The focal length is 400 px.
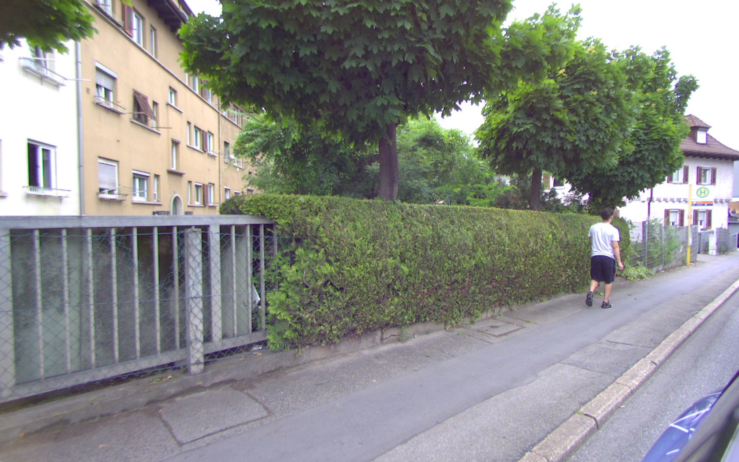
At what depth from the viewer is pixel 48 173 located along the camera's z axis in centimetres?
1075

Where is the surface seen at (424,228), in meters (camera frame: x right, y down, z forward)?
(0.66, -0.03, 4.80)

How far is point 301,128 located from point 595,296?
5724 millimetres

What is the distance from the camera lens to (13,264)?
251cm

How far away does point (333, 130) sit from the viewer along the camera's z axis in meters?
5.17

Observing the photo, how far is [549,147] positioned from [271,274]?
5.85 metres

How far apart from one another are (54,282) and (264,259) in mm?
1581

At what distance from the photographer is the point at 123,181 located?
14121 mm

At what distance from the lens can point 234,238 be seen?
11.2 feet

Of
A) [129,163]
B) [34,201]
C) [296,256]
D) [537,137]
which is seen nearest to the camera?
[296,256]

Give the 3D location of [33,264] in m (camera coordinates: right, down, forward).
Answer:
(-2.18, 0.21, 2.55)

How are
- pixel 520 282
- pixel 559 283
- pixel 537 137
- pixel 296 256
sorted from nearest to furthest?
pixel 296 256 → pixel 520 282 → pixel 537 137 → pixel 559 283

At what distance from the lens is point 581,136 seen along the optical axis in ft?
22.7

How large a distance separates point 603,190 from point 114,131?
51.0 ft

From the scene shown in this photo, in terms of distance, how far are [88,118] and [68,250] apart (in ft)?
39.8

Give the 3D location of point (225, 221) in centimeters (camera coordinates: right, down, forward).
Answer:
(-121, -7, 334)

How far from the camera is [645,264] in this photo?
12.5 m

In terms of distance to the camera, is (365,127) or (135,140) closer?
(365,127)

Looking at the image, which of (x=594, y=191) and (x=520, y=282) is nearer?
(x=520, y=282)

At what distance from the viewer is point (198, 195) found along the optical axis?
22142mm

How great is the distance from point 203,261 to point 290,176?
10.1 m

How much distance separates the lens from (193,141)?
21272 mm

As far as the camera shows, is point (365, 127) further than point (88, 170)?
No
